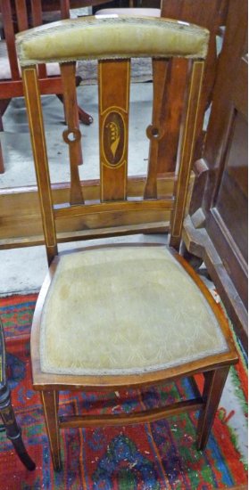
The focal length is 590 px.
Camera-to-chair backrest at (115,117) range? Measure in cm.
I'd say 125 centimeters.

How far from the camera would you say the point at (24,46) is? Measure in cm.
Maybe 112 centimeters.

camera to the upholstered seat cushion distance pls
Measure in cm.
Maybe 125 centimeters.

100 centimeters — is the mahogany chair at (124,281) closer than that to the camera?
no

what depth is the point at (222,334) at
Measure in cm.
Around 123 centimeters.

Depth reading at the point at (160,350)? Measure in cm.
The depth is 119 centimeters.

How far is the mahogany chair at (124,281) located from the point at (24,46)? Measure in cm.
The distance is about 54 centimeters.

